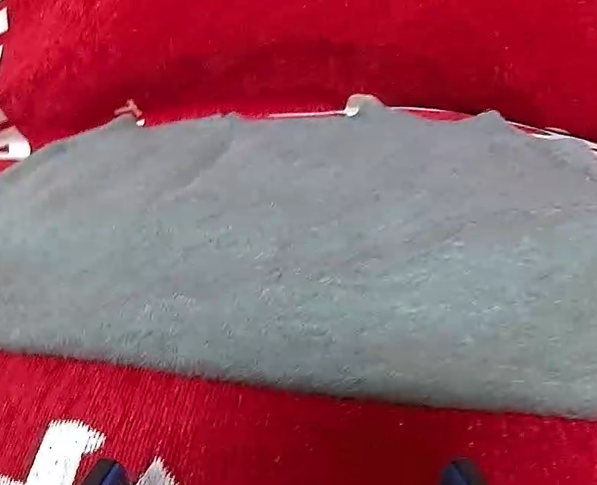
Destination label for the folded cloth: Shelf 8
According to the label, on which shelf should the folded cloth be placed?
Shelf 8
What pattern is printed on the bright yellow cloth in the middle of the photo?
The cloth is plain grey, not yellow.
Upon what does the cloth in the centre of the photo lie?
The cloth lies on a red, fuzzy fabric with white markings.
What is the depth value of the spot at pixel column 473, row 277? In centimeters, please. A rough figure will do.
Roughly 17 cm from the viewpoint.
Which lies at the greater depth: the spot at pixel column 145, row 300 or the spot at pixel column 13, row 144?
Looks like the spot at pixel column 13, row 144.
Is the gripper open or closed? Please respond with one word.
Open
